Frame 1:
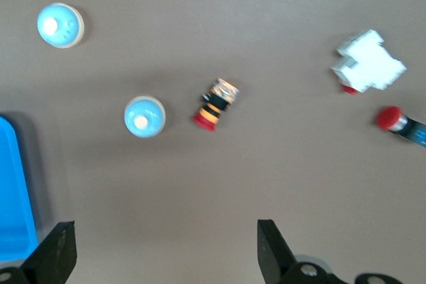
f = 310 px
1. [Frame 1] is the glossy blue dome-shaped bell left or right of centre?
Left.
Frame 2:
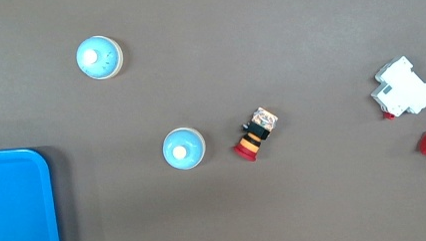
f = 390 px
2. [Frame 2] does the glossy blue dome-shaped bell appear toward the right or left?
Left.
